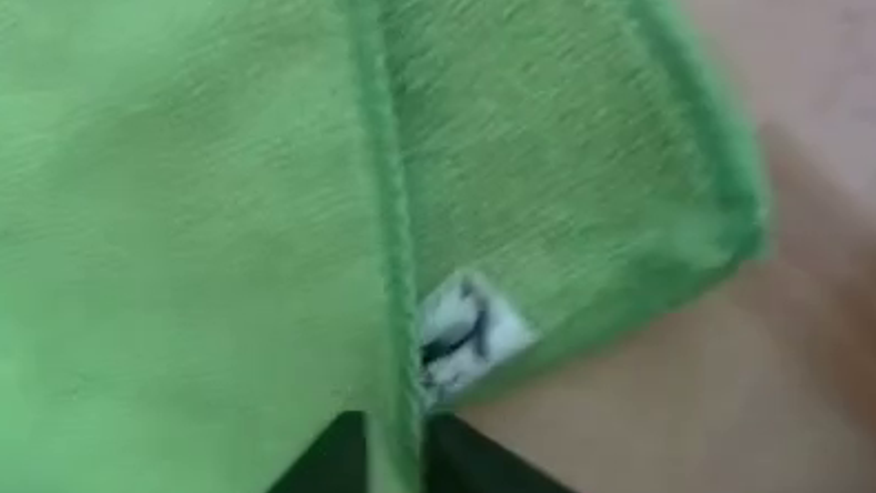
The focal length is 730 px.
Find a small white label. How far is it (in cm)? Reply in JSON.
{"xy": [473, 334], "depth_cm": 11.5}
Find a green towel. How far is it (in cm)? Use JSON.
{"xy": [78, 169], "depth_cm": 12.9}
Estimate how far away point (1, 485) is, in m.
0.15
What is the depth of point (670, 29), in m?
0.10
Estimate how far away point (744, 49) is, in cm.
9.8
